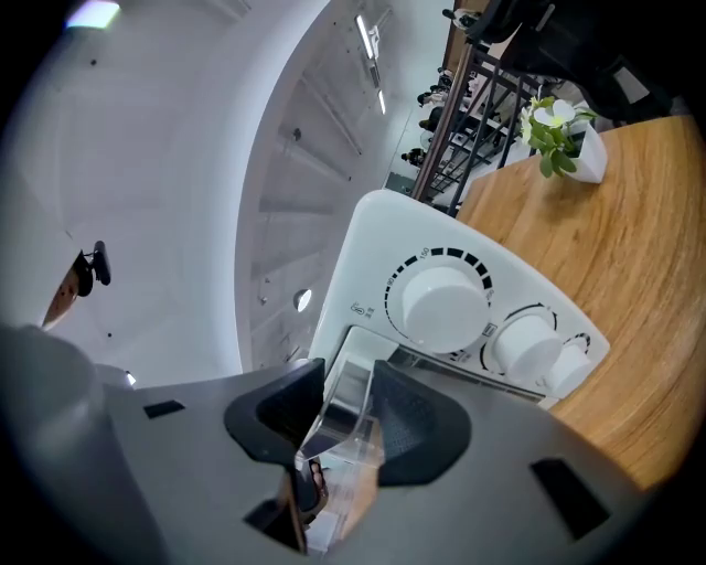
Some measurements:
Is the spot at (477, 258) further away from the camera than the spot at (231, 196)?
Answer: no
Can you tell how far the white knobs located at (445, 300) is from the camera? I need it in centimetres. Reply in plain English.
Answer: The range from the camera to the white knobs located at (445, 300) is 5.9cm.
Guess how far the spot at (397, 232) is from the lens. I need it in centimetres. Reply in plain English.
Answer: From the lens, the spot at (397, 232) is about 6.6cm away.
How far into the scene is the spot at (413, 206), counting from the camera? I need it in centimetres. Reply in plain English.
Answer: The z-distance from the camera to the spot at (413, 206) is 6.3cm.
Determine whether the spot at (224, 352) is positioned at a distance of less than 460cm from the camera.
Answer: yes
At what distance from the camera does the spot at (491, 221) appear? I need it in centimetres. Reply in plain English.
Answer: The range from the camera to the spot at (491, 221) is 39.4cm.
Tell me the distance from the viewpoint to the spot at (427, 223). I need it in centimetres. Reply in plain English.
Answer: The spot at (427, 223) sits 6.3cm from the camera.
